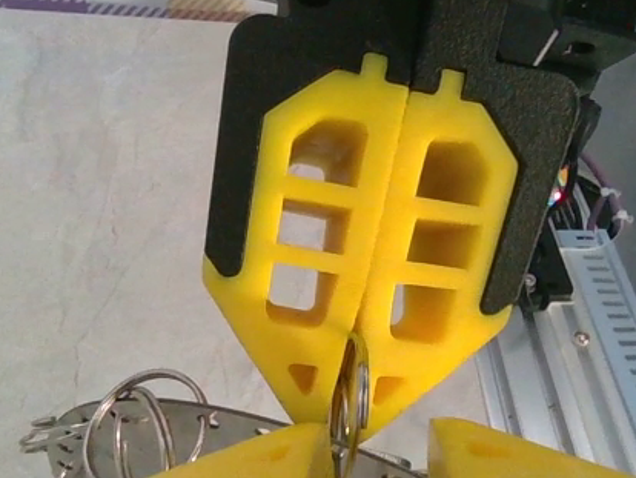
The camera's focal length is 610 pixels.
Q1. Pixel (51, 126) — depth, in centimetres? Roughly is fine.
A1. roughly 51 cm

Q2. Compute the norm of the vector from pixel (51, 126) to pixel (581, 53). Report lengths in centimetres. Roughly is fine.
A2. roughly 48 cm

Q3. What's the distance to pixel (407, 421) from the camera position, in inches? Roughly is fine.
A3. roughly 14 in

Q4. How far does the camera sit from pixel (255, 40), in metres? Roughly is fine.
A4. roughly 0.08 m

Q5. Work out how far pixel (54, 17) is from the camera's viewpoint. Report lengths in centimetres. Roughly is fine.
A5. roughly 63 cm

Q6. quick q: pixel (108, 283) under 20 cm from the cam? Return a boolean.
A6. false

